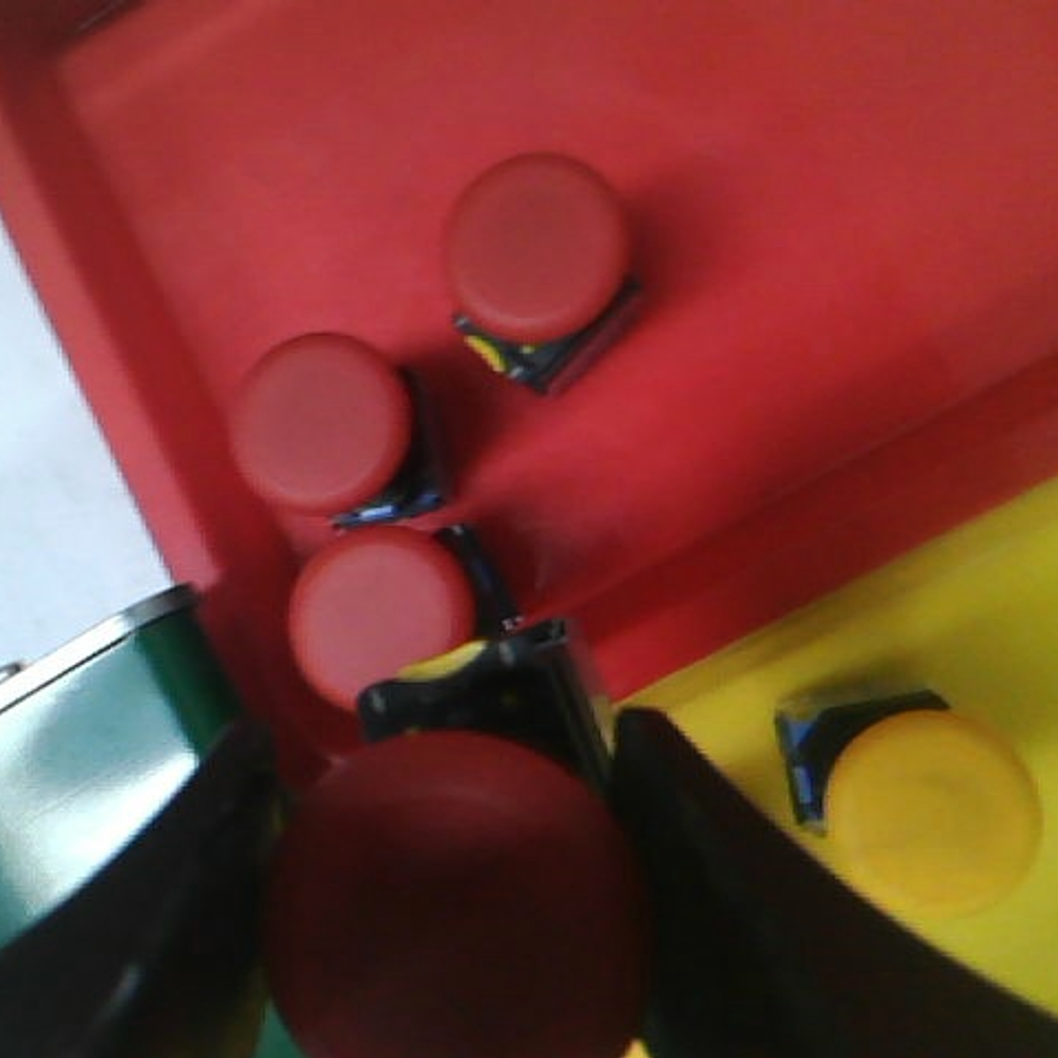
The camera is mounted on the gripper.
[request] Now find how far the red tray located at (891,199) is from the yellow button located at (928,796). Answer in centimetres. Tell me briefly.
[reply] Roughly 15.5 cm in a straight line.
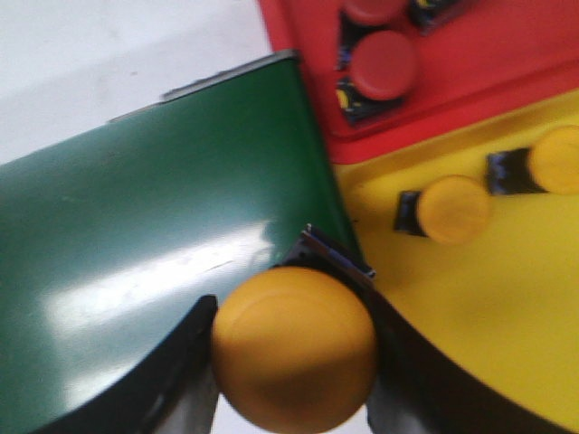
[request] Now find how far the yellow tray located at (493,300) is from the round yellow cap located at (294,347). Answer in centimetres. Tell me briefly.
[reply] Roughly 25.5 cm in a straight line.
